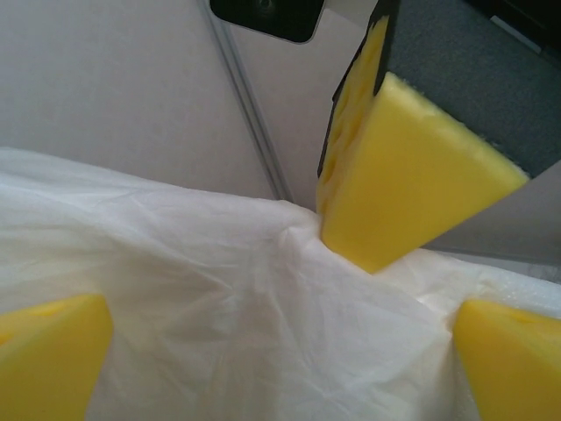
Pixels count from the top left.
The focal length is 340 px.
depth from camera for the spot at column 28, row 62 48.8 centimetres.
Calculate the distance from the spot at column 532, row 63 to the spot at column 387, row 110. 3.5 centimetres.
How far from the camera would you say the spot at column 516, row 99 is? 6.8 centimetres.
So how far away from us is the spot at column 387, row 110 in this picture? 6.5 centimetres.
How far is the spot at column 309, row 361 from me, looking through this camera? 8.0 centimetres.
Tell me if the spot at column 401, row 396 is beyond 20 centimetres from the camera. No.
